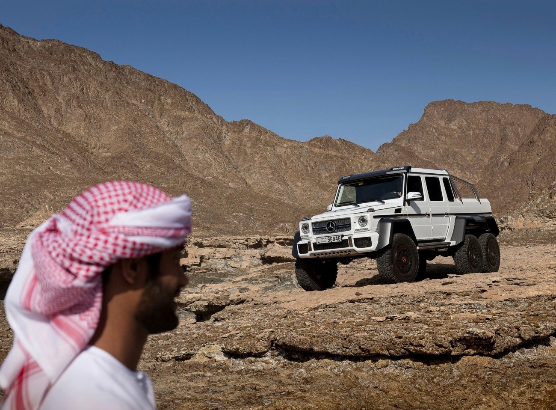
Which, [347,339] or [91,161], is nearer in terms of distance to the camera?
[347,339]

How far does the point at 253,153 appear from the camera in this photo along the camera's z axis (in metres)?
77.2

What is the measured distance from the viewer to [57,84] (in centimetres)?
6825

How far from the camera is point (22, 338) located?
1.36 metres

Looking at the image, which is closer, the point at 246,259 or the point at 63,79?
the point at 246,259

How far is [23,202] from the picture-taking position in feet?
150

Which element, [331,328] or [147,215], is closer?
[147,215]

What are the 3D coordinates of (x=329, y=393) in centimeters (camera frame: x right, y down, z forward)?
(45, 162, 489)

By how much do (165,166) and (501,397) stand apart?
59496 millimetres

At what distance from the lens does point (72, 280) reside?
53.8 inches

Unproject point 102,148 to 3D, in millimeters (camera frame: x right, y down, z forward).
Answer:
(-19891, -6405, 64188)

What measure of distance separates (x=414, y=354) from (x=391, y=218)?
383 centimetres

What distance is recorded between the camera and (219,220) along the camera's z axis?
167 feet

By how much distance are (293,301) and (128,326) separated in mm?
7082

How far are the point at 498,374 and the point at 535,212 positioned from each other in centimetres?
1912

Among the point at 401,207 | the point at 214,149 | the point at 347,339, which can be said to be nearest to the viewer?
the point at 347,339

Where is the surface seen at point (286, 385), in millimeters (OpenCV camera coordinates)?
(80, 1652, 5191)

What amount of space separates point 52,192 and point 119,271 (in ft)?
165

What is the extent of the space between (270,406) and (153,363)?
2.48 m

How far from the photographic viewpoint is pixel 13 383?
4.39 ft

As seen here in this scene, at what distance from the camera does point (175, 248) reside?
4.99 feet

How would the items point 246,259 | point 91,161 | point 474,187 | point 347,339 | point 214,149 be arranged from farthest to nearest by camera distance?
point 214,149 > point 91,161 > point 246,259 > point 474,187 > point 347,339

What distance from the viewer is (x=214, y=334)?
7211mm
